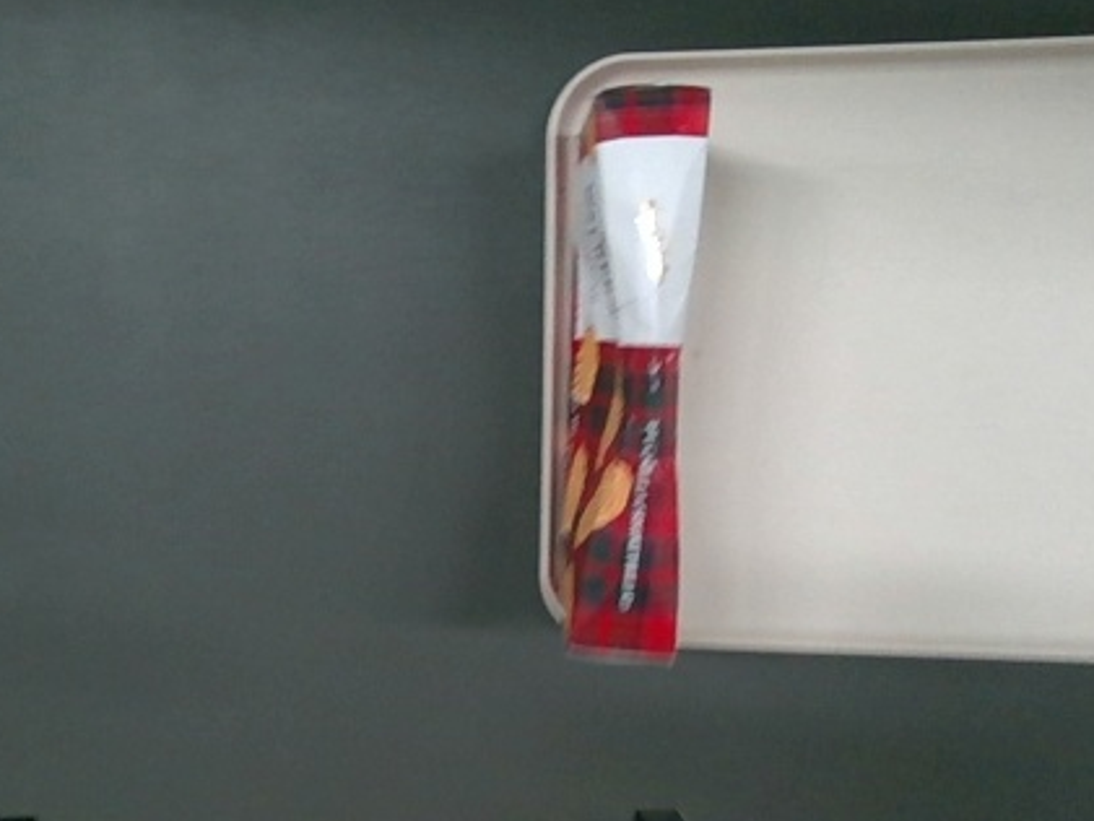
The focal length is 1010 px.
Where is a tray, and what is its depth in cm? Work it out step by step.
Location: (954, 372)
Endpoints: (883, 48), (883, 650)
Apparent size = 650 - 48 = 602 px
Actual size ≈ 26.1 cm
Distance = focal length · actual size / apparent size = 1010 · 26.1 / 602 = 43.8 cm
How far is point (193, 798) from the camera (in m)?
0.53
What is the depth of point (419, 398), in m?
0.47
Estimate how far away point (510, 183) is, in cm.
45.0
